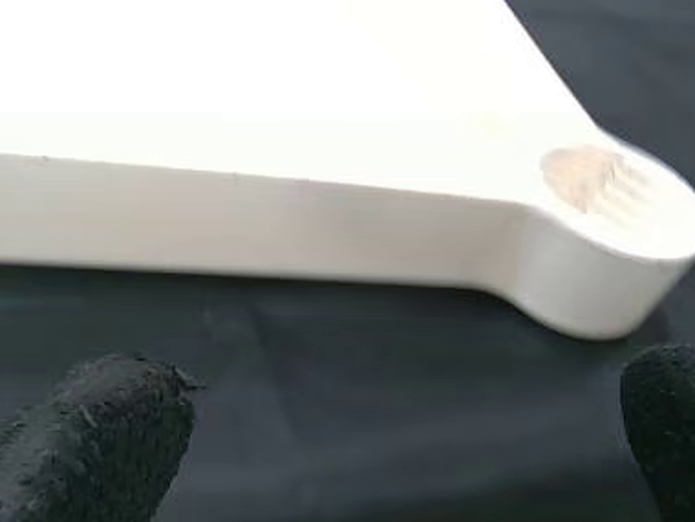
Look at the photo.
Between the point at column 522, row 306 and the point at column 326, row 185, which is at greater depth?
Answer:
point at column 522, row 306
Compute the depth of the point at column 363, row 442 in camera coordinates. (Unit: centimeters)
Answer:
18.6
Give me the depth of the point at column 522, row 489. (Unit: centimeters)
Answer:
19.2
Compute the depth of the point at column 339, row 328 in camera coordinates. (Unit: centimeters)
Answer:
20.9
